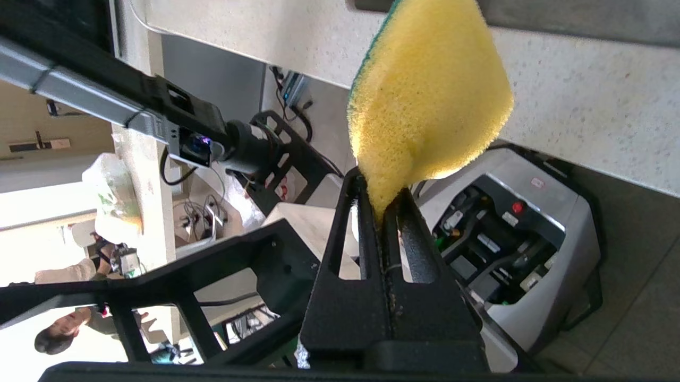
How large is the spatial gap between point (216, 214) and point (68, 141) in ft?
4.25

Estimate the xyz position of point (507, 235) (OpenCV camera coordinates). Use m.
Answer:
(0.480, 0.129, 0.987)

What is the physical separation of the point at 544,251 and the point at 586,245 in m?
0.18

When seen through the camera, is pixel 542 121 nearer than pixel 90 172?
Yes

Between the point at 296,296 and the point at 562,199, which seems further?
the point at 562,199

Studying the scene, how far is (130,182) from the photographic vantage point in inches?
56.67

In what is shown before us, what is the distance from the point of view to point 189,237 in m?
3.17

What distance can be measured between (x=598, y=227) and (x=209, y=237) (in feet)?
9.30

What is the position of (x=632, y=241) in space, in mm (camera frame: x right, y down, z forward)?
(819, 143, 952)

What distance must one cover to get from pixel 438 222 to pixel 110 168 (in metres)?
1.35

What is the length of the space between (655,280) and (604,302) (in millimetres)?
146

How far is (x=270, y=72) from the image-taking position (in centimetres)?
193.8

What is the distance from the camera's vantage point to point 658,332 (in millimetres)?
945

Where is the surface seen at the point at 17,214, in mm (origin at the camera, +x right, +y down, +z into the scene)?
(-2481, 178, 2579)

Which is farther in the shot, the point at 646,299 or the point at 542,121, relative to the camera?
the point at 646,299

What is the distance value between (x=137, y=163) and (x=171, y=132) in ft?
3.40

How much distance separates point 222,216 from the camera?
9.299ft

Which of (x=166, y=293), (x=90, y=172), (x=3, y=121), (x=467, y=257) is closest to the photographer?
(x=166, y=293)

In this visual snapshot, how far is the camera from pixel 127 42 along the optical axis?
1114 mm

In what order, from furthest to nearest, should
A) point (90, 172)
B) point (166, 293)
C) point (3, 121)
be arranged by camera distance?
point (3, 121), point (90, 172), point (166, 293)

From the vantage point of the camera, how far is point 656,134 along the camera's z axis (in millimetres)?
261

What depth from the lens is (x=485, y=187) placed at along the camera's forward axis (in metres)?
1.00

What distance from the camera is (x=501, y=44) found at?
1.070 feet
